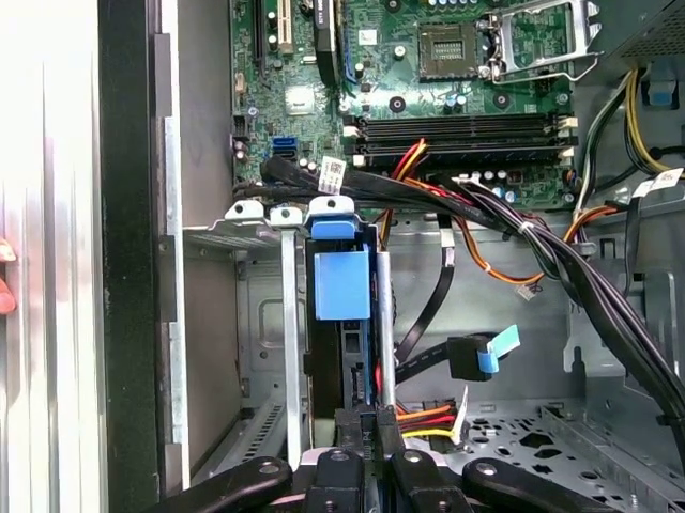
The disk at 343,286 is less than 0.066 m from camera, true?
No

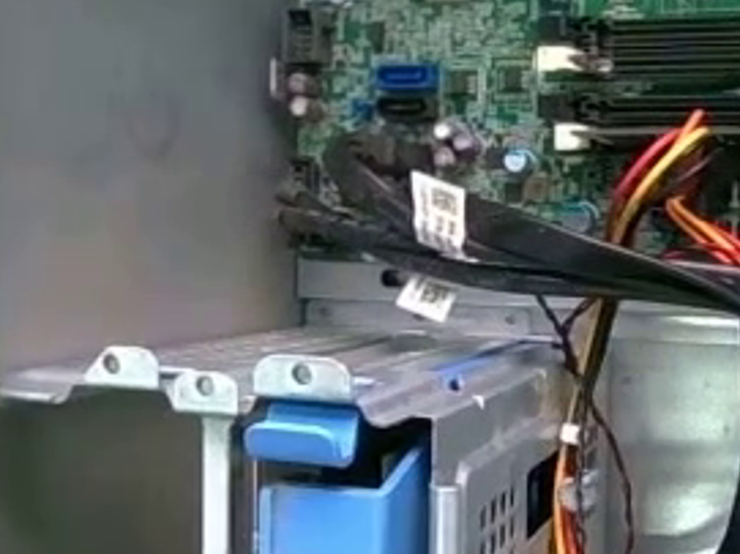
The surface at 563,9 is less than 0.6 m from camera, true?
Yes

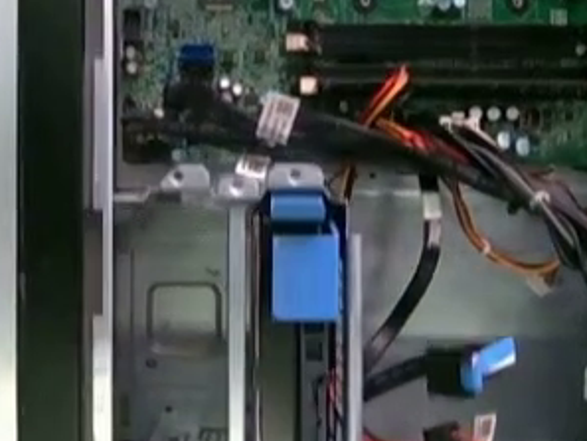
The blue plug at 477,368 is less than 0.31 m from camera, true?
Yes

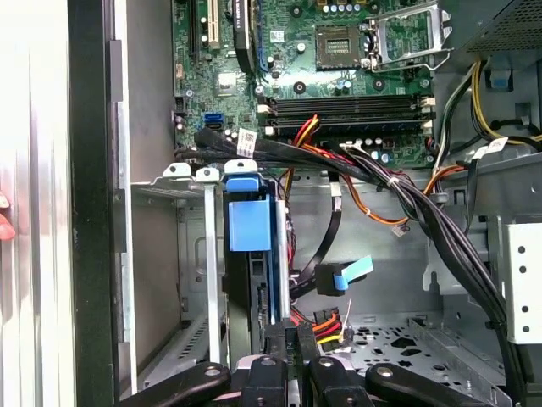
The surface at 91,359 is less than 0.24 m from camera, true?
Yes

